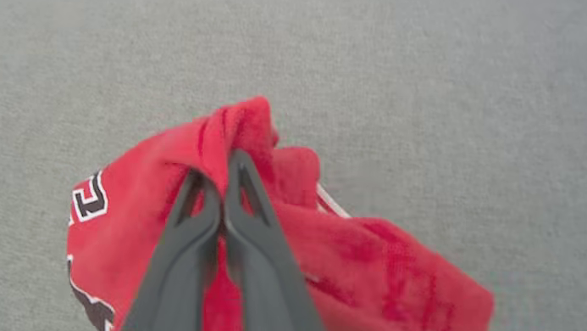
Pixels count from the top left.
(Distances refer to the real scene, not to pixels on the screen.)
What is the distance between point 164,54 and point 63,85, measured point to point?
Answer:
8.2cm
What distance is point 174,109 from the camera at?
Answer:
28.3cm
How far does the camera sit from point 164,54?
Answer:
30.7cm
